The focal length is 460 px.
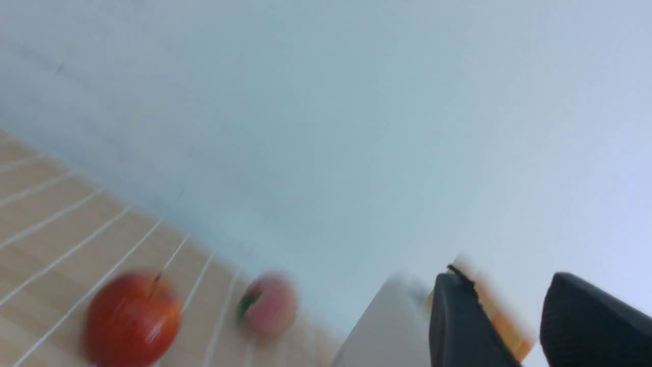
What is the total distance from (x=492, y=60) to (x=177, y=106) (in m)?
0.412

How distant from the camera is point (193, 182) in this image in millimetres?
631

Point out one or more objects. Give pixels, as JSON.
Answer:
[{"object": "blurred bread machine", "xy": [387, 326]}]

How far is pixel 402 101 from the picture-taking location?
60.2 centimetres

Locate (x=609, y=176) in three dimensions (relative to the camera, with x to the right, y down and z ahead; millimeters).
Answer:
(384, -18, 634)

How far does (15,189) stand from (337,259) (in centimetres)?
40.3

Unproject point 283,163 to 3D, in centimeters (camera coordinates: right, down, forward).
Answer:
(-6.3, -3.5, 62.8)

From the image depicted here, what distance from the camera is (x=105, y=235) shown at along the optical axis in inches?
21.38

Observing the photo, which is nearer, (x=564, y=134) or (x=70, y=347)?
(x=70, y=347)

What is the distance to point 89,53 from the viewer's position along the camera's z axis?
58.7 centimetres

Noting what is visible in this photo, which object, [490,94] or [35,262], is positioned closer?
[35,262]

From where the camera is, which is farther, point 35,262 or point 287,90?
point 287,90

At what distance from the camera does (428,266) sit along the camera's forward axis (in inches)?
26.25

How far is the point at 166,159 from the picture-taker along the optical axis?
62.3cm

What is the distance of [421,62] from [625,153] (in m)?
0.307

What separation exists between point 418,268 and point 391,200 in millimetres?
111

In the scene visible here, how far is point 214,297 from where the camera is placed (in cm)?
57.3

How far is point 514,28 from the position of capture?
575mm
